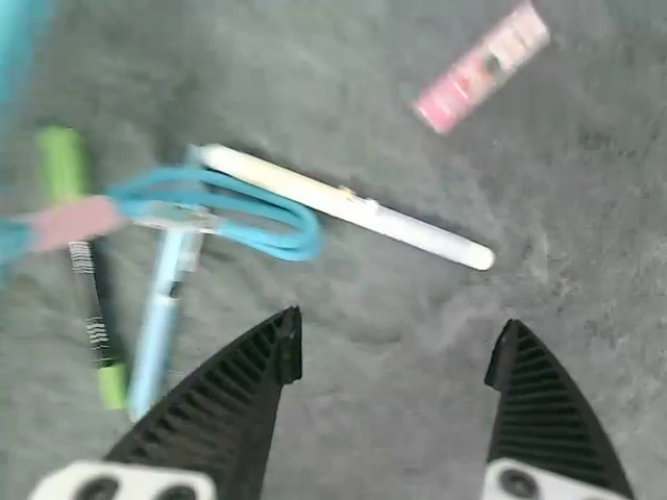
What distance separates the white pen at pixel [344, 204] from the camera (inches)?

It's 8.7 in away.

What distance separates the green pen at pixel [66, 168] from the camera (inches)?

It's 8.2 in away.

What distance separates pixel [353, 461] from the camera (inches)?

It's 10.3 in away.

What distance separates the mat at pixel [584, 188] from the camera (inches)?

It's 8.9 in away.

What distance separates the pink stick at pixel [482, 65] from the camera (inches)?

It's 8.1 in away.

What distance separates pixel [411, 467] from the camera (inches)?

It's 10.4 in away.

